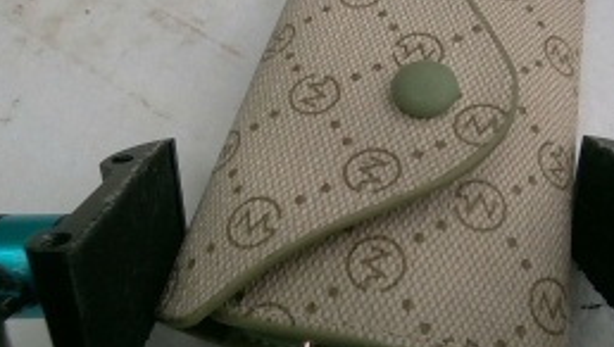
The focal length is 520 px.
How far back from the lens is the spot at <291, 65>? Looks like 8.9 cm.
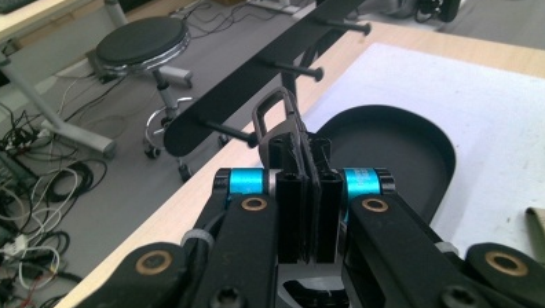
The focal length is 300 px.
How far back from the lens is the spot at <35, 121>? Looks like 164.1 cm.
